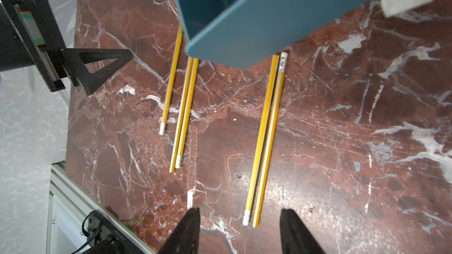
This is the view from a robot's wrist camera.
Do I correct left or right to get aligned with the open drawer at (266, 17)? Right
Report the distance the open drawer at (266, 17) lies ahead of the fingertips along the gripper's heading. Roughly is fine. Roughly 0.03 meters
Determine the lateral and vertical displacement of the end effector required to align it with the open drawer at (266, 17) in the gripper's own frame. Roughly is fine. 0.01 meters to the right / 0.09 meters up
